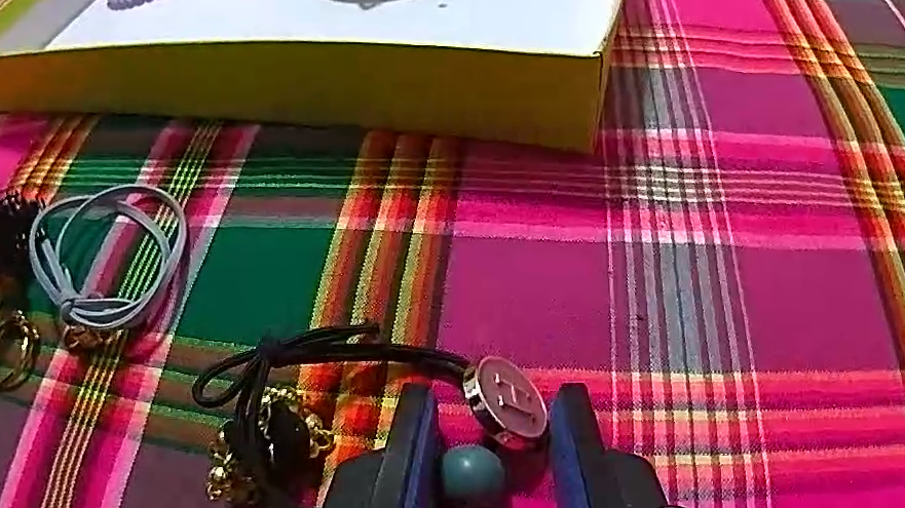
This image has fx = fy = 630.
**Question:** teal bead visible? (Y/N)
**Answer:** Y

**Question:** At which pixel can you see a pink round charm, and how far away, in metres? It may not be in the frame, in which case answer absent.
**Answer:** (512,395), 0.123 m

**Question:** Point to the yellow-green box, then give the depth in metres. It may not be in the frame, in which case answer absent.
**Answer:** (289,87), 0.178 m

